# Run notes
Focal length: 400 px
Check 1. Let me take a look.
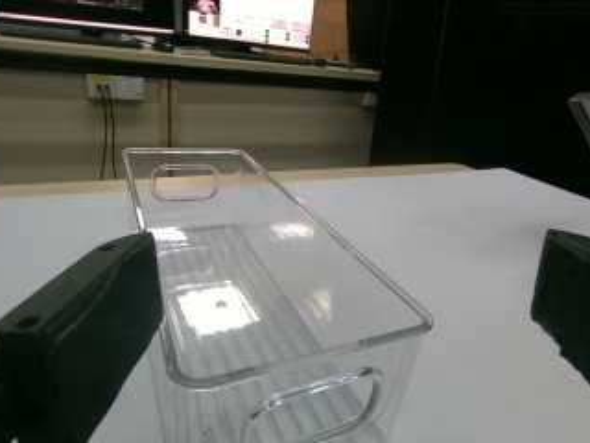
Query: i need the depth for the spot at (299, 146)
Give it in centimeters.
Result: The spot at (299, 146) is at a depth of 184.2 centimetres.
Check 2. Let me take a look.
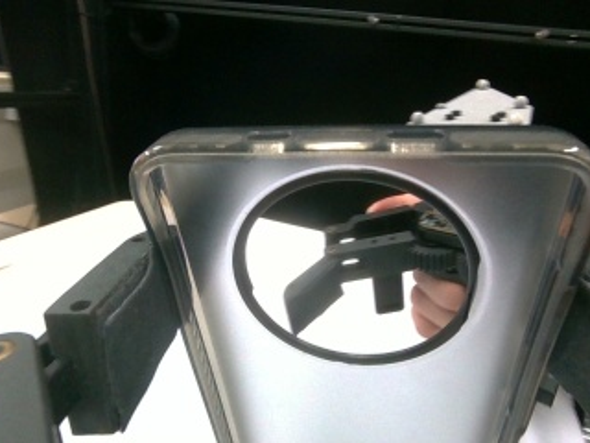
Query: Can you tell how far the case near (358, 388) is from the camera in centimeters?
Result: The distance from the camera to the case near (358, 388) comes out to 8.5 centimetres.
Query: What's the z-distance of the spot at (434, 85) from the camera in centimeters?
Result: Seen from the camera, the spot at (434, 85) lies at a depth of 112.6 centimetres.
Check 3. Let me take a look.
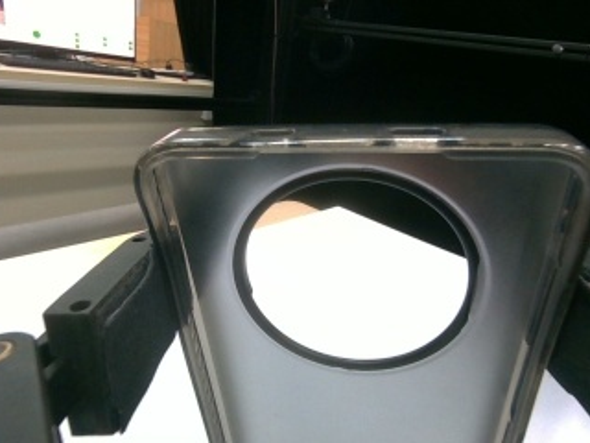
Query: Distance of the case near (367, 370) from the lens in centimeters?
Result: The z-distance from the camera to the case near (367, 370) is 8.2 centimetres.
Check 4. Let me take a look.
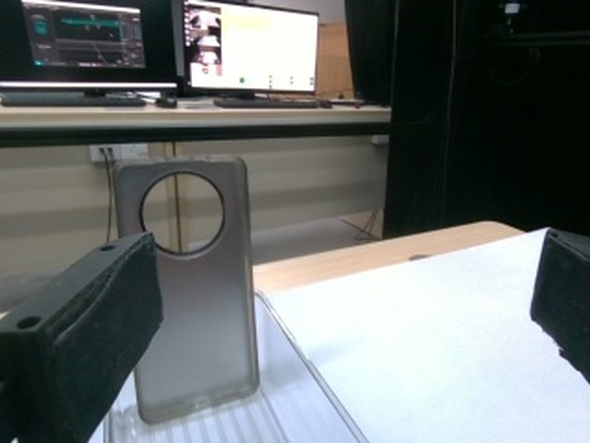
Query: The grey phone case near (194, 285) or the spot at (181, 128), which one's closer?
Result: Comparing the spot at (181, 128) and the grey phone case near (194, 285), the smaller distance from the camera belongs to the grey phone case near (194, 285).
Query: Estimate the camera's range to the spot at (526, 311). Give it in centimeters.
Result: Relative to the camera, the spot at (526, 311) sits at a depth of 39.9 centimetres.
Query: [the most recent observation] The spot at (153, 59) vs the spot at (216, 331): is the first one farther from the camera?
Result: Yes
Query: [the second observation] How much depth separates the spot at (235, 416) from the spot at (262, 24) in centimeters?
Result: Along the optical axis, the spot at (262, 24) is offset behind the spot at (235, 416) by 115.6 centimetres.
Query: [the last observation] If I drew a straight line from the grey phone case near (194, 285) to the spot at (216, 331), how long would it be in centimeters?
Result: Measured in 3D, the distance from the grey phone case near (194, 285) to the spot at (216, 331) is 3.6 centimetres.
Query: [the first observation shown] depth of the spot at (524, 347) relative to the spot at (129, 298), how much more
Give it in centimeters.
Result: Compared with the spot at (129, 298), the spot at (524, 347) is farther from the lens by 18.3 centimetres.
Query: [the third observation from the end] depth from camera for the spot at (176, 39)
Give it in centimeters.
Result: The spot at (176, 39) lies at roughly 138.6 centimetres from the camera.
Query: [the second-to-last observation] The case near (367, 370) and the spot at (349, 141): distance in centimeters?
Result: The distance of the case near (367, 370) from the spot at (349, 141) is about 4.7 centimetres.
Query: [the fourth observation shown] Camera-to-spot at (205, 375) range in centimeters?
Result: The range from the camera to the spot at (205, 375) is 27.0 centimetres.
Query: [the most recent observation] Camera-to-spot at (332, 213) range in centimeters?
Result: Seen from the camera, the spot at (332, 213) lies at a depth of 188.9 centimetres.
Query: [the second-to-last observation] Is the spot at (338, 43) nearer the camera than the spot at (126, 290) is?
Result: No
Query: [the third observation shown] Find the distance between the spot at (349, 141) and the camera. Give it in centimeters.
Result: The distance from the camera to the spot at (349, 141) is 6.7 centimetres.
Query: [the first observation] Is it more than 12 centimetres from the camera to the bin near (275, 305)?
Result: Yes
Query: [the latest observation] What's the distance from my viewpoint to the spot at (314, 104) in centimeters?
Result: From the lens, the spot at (314, 104) is about 183.8 centimetres away.
